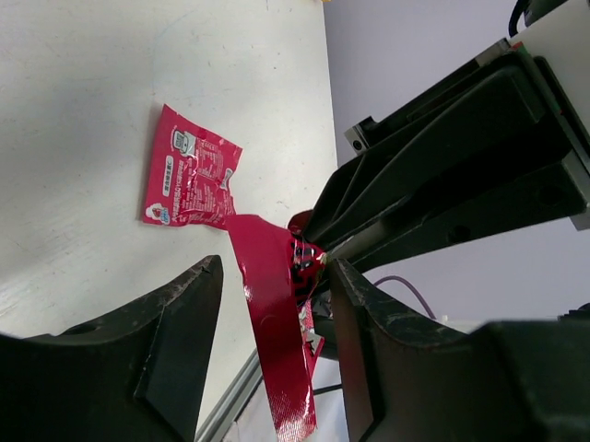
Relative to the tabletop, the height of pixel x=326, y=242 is 6.3 in.
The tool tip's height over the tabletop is 5.7 in.
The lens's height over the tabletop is 8.3 in.
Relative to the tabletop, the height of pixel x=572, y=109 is 9.7 in.
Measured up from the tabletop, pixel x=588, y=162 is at 9.9 in.
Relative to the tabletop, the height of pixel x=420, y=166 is 7.7 in.
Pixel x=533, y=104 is 9.1 in above the tabletop.
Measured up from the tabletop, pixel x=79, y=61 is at 0.0 in.
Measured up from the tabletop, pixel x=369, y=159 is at 6.8 in.
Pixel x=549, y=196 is 9.4 in above the tabletop.
